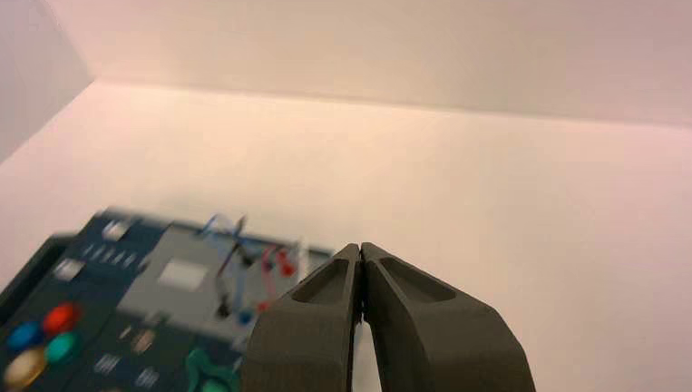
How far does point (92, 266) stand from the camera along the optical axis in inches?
16.60

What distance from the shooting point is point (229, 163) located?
61.6 cm

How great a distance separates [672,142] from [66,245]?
2.621 feet

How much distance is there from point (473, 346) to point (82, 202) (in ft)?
2.257

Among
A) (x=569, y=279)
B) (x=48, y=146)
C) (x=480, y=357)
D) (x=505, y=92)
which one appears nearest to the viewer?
(x=480, y=357)

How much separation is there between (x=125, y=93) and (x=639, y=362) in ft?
3.031

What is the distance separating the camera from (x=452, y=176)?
1.796 feet

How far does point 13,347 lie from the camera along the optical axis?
14.42 inches

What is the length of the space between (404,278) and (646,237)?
0.485m

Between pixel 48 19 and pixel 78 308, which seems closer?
pixel 78 308

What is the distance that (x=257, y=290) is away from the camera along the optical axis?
380 mm

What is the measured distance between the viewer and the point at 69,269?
41.3 centimetres

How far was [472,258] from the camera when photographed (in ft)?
1.528

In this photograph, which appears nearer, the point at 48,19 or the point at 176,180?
the point at 176,180

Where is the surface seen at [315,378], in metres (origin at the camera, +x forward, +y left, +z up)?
(0.069, 0.006, -0.033)

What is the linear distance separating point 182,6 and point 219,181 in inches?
11.83

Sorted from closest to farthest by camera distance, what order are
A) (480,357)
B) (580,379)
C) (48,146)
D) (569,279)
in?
(480,357) → (580,379) → (569,279) → (48,146)

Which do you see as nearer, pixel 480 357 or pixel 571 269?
pixel 480 357

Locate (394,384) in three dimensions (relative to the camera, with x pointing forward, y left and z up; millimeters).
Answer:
(105, -13, -51)

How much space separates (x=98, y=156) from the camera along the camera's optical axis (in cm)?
66.7

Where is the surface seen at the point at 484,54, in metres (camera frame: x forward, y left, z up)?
(0.545, -0.197, 0.201)

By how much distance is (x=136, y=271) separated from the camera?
1.347 ft

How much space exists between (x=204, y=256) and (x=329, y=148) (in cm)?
27.4
